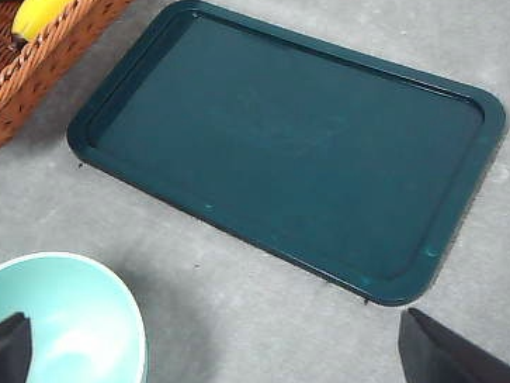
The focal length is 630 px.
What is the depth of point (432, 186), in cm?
38.8
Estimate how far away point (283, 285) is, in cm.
37.5
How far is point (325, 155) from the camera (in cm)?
41.3
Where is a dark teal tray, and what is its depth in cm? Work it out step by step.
Location: (288, 145)
Endpoints: (127, 51), (465, 214)
Apparent span = sqrt((465 - 127)^2 + (214 - 51)^2) = 375 px
True span: about 27.1 cm
Distance from the camera = focal length * true span / apparent span = 630 * 27.1 / 375 = 45.5 cm
